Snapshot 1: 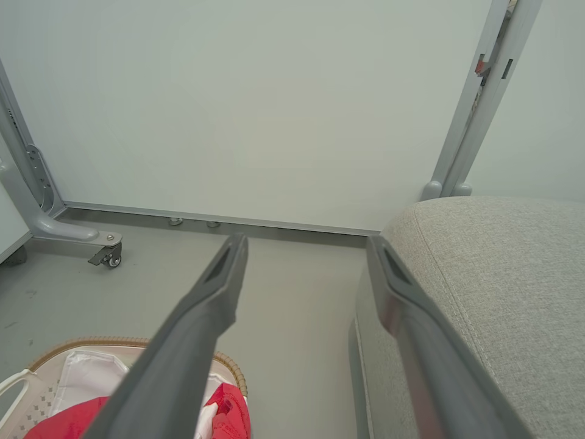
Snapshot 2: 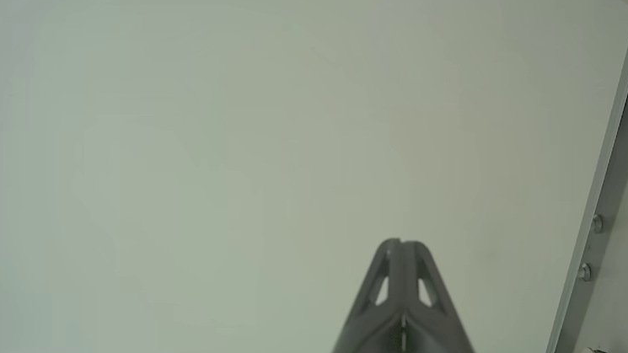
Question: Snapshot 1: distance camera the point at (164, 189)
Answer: 74.7 centimetres

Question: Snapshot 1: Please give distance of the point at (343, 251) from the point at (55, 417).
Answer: 64.7 centimetres

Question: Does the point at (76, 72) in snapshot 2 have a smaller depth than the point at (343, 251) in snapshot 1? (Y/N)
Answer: Y

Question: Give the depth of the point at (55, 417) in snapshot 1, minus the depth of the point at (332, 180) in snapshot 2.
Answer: -31.2 centimetres

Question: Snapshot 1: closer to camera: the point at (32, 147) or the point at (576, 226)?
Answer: the point at (576, 226)

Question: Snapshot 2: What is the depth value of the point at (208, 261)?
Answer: 73.2 centimetres

